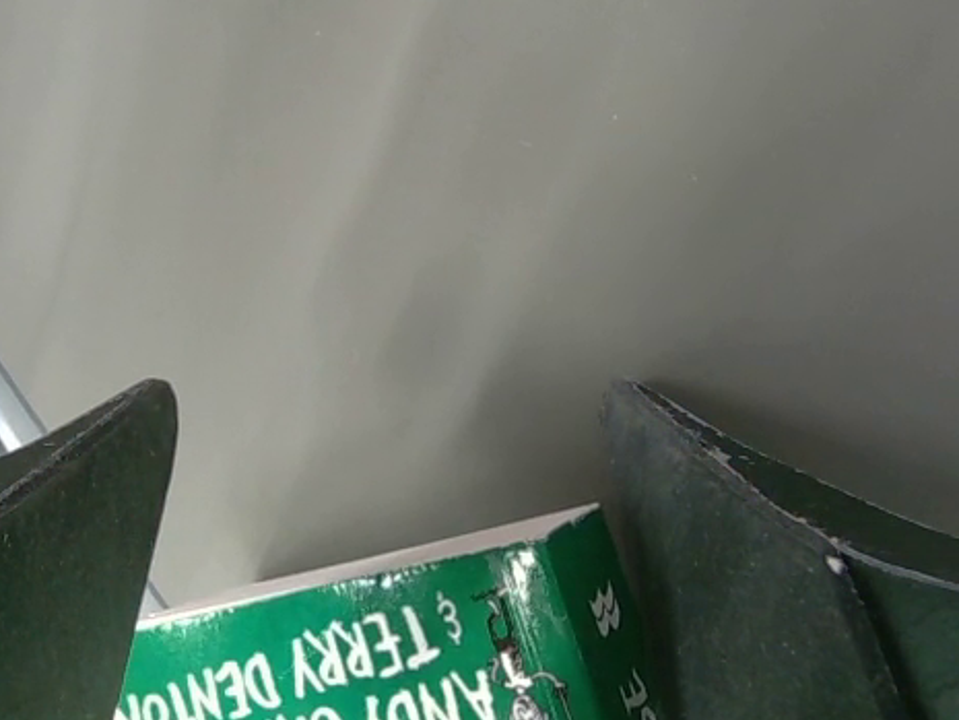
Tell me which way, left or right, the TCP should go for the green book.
right
